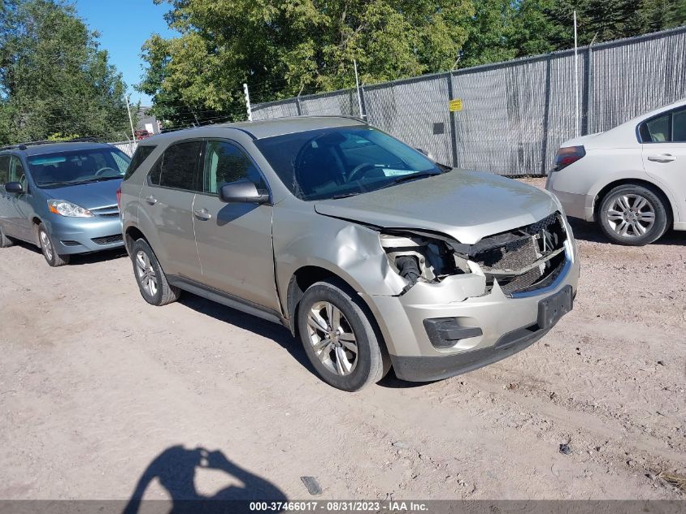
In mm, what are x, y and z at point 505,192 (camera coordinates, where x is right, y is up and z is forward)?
(1138, 457, 4216)

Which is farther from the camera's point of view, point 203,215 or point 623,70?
point 623,70

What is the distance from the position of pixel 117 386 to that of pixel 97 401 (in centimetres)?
23

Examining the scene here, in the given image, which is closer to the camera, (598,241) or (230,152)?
(230,152)

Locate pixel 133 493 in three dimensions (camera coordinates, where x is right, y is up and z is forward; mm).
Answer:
(-1160, -1310, 3325)

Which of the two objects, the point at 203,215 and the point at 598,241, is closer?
the point at 203,215

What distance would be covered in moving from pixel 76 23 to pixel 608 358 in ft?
158

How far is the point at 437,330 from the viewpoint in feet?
11.5

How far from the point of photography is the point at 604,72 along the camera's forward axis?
1022 cm

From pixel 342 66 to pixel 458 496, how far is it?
19738 millimetres

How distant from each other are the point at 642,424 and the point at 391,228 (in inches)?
70.9

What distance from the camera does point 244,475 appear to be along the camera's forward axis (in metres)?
3.36

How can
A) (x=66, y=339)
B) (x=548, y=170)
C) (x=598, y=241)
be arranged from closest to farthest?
(x=66, y=339) < (x=598, y=241) < (x=548, y=170)

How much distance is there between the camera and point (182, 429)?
3919 millimetres

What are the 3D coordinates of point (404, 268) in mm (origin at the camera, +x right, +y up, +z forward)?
(367, -68, 3590)

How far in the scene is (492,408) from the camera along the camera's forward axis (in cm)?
374

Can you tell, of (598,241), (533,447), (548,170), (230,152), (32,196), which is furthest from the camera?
(548,170)

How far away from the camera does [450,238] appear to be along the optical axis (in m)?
3.54

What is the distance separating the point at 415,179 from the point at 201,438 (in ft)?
8.11

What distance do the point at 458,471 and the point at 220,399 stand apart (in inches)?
72.9

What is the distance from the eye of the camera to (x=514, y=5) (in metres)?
37.7

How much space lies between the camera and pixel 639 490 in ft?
9.44

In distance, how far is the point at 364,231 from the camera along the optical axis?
3.73m
